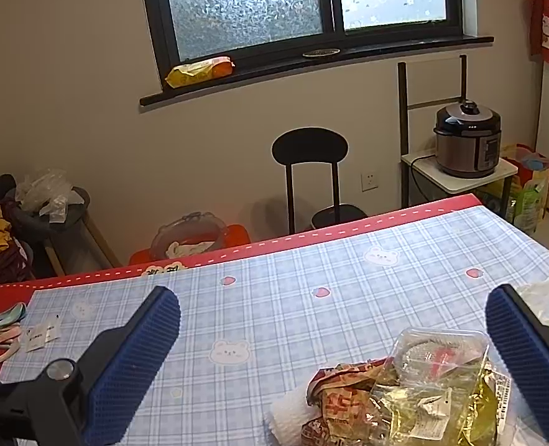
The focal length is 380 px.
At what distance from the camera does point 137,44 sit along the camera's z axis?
1.23 metres

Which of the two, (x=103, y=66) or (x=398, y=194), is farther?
(x=398, y=194)

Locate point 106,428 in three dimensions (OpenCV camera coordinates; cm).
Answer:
(-4.0, 4.8, 7.3)

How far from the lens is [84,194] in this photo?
1.34 meters

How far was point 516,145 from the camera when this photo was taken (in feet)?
5.93

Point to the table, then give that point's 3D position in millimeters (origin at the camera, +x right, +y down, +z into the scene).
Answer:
[272, 320], at (-6, 163, 627)

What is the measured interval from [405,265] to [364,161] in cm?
108.6

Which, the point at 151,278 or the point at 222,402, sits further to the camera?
the point at 151,278

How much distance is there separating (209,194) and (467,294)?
1179 millimetres

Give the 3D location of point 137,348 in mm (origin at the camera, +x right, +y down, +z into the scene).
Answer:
(-37, 34, 94)

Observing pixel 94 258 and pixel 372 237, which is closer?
pixel 372 237

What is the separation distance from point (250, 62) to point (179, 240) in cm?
76.7

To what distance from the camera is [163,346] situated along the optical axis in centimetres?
10.8

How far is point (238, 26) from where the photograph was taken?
4.520 ft

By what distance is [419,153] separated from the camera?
1657mm

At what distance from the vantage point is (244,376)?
543 millimetres

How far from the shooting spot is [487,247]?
2.127 feet

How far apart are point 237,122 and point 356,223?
0.81 m
